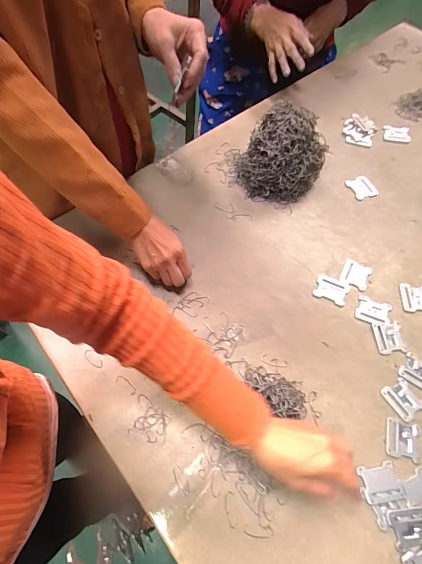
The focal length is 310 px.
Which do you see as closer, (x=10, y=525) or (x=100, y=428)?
(x=10, y=525)

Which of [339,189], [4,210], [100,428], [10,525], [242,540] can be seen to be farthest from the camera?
[339,189]

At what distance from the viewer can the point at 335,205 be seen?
2.239 ft

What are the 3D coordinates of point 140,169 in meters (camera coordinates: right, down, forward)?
(-0.155, -0.233, 0.687)

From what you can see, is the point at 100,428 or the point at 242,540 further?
the point at 100,428

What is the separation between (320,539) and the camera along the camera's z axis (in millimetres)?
367

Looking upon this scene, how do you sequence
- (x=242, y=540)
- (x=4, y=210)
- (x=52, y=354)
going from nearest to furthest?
(x=4, y=210)
(x=242, y=540)
(x=52, y=354)

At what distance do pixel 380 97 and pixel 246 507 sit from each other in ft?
3.18

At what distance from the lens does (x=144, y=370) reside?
0.31 meters

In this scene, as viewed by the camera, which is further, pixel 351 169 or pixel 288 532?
pixel 351 169

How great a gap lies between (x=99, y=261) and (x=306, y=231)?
0.45m

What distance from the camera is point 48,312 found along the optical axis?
22.6 cm

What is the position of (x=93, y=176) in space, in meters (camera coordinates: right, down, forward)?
(-0.160, -0.139, 0.423)

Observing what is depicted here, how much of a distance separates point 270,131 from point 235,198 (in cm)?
12.9

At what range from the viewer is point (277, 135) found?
624mm

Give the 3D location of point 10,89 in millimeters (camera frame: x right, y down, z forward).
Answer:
(-228, -214, 356)

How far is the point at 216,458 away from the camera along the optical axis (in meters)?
0.40

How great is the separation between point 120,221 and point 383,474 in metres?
0.50

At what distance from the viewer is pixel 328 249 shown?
61.1 centimetres

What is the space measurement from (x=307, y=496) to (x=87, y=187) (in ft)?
1.65

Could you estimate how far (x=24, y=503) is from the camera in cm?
30.1

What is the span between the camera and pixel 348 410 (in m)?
0.46

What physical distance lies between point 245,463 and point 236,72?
3.739 ft
